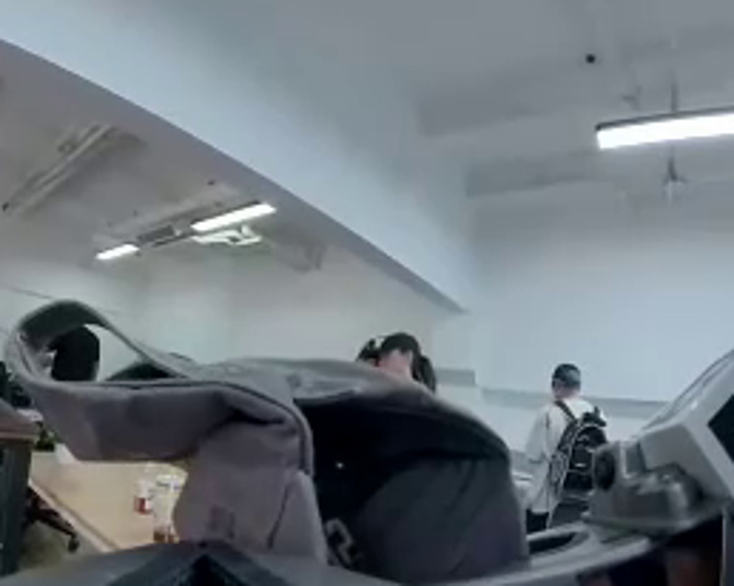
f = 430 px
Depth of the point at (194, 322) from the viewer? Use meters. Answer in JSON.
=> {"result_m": 4.8}
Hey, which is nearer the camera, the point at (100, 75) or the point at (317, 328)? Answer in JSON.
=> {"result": "point at (100, 75)"}
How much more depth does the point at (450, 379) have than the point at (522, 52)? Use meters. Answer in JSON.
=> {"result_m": 1.3}
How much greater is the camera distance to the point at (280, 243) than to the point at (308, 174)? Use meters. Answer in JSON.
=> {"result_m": 2.5}
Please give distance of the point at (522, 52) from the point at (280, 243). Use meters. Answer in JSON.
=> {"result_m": 2.9}
